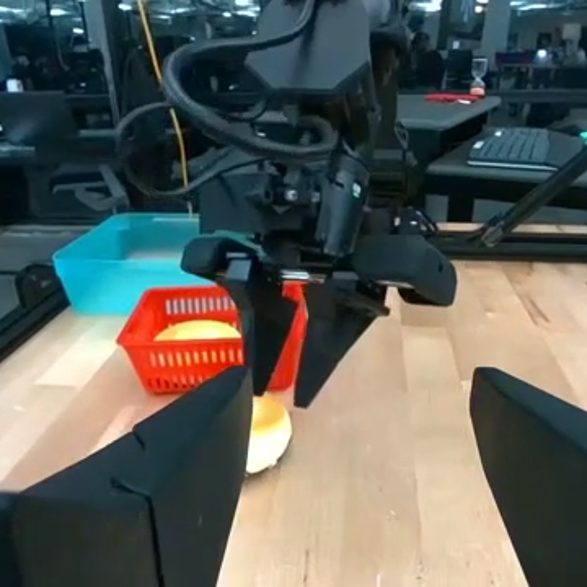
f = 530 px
(1) Along the direction of approach, how far does the doughnut @ (268, 441) lie ahead of the tips in centimeters?
Solution: Something like 21.2 centimetres.
(2) Before grasping the doughnut @ (268, 441), does the gripper need to go left? Answer yes or no.
Solution: Yes.
(3) To get the doughnut @ (268, 441) straight ahead of the gripper, up or down in its camera view?
Solution: The gripper should go down.
